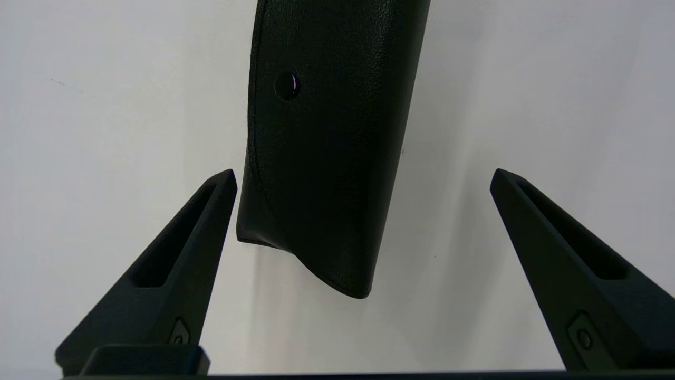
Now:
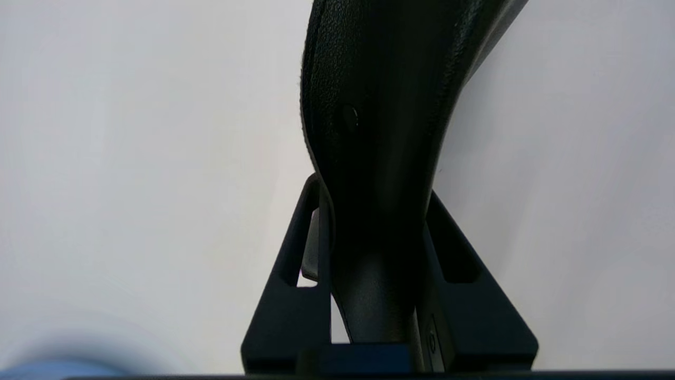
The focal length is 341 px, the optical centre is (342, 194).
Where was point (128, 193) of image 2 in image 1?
[37, 226]
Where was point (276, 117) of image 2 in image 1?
[197, 113]
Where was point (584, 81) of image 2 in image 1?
[552, 24]
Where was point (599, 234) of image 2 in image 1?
[584, 198]
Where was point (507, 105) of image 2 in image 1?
[466, 64]
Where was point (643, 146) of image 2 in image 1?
[623, 93]
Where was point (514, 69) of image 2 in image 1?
[470, 20]
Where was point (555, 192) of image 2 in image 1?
[532, 159]
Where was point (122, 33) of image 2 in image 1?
out of view
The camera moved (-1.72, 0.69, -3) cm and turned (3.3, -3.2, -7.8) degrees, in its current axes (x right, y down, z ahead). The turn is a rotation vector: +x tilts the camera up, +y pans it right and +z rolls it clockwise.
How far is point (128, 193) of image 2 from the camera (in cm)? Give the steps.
Same point in image 1: (37, 226)
Lens distortion: small
With the camera's turn undone = (37, 226) rotated by (-3.3, 3.2, 7.8) degrees = (66, 205)
Parallax in x = 66 - 128 = -62 px
Pixels from centre = 66 - 342 = -276 px
Depth = (focal length * move right - pixels from centre * move ahead) / parallax = (341 * (-1.72) - (-276) * (-3)) / (-62) = (-586.52 - 828) / (-62) = -1414.52 / (-62) = 22.8 cm
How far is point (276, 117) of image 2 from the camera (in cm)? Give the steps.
Same point in image 1: (197, 113)
Lens distortion: small
With the camera's turn undone = (197, 113) rotated by (-3.3, 3.2, 7.8) degrees = (231, 118)
Parallax in x = 231 - 276 = -45 px
Pixels from centre = 231 - 342 = -111 px
Depth = (focal length * move right - pixels from centre * move ahead) / parallax = (341 * (-1.72) - (-111) * (-3)) / (-45) = (-586.52 - 333) / (-45) = -919.52 / (-45) = 20.4 cm
